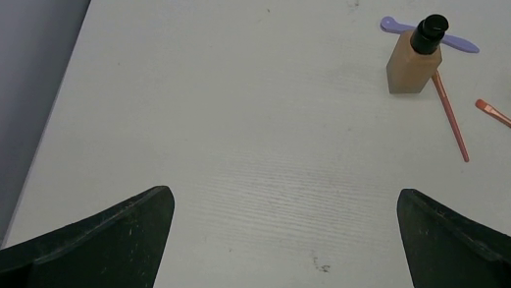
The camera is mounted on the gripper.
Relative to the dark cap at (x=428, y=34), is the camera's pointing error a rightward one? No
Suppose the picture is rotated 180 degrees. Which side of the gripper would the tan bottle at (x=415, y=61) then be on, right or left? Left
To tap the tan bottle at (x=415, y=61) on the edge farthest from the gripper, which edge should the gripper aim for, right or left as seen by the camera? Right
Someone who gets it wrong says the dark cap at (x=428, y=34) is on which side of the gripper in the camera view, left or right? Left
